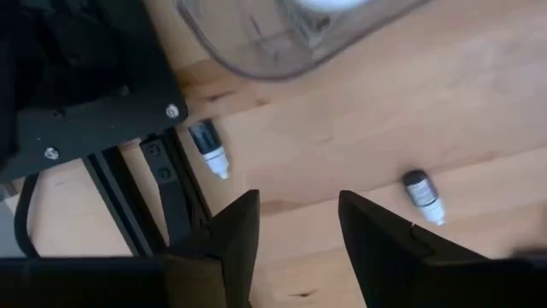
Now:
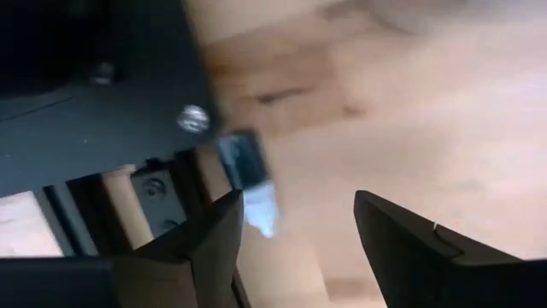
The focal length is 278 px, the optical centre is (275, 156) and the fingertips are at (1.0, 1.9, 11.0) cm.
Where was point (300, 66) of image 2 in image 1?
[229, 79]
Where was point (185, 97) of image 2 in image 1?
[168, 99]
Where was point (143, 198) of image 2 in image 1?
[147, 156]
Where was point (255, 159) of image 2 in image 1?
[212, 134]
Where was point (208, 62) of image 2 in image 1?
[179, 80]
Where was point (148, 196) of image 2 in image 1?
[150, 153]
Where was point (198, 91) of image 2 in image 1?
[175, 95]
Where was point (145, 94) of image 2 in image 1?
[146, 99]
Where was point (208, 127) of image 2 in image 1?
[182, 114]
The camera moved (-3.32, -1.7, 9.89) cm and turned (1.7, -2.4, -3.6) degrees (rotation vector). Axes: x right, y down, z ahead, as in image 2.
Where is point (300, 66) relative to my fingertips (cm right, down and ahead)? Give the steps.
Match in image 1: (229, 79)
Lens distortion: small
Without the rotation = (229, 79) rotated by (-1.7, 2.4, 3.6) degrees = (246, 86)
Parallax in x = 246 − 300 = -54 px
Pixels from centre = 246 − 275 = -29 px
Depth = (focal length × move right − pixels from centre × move ahead) ÷ parallax = (278 × (-3.32) − (-29) × 9.89) ÷ (-54) = (-922.96 − (-286.81)) ÷ (-54) = -636.15 ÷ (-54) = 11.8 cm
Right of the camera = (x − centre x) × depth ÷ focal length = (300 − 275) × 11.8 ÷ 278 = 1.1 cm
Down from the camera = (y − centre y) × depth ÷ focal length = (66 − 156) × 11.8 ÷ 278 = -3.8 cm
Offset = (right, down, depth) − fingertips = (1.1, -3.8, 11.8) − (1.0, 1.9, 11.0) = (0.1, -5.7, 0.8) cm
Between the fingers? no
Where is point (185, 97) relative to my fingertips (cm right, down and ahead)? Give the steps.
Match in image 1: (168, 99)
Lens distortion: small
Without the rotation = (168, 99) rotated by (-1.7, 2.4, 3.6) degrees = (185, 102)
Parallax in y = 102 − 97 = 5 px, too small to triangulate
Estimated depth ≈ 10.4 cm
Right of the camera = (x − centre x) × depth ÷ focal length = (185 − 275) × 10.4 ÷ 278 = -3.4 cm
Down from the camera = (y − centre y) × depth ÷ focal length = (97 − 156) × 10.4 ÷ 278 = -2.2 cm
Offset = (right, down, depth) − fingertips = (-3.4, -2.2, 10.4) − (1.0, 1.9, 11.0) = (-4.4, -4.1, -0.6) cm
Between the fingers? no
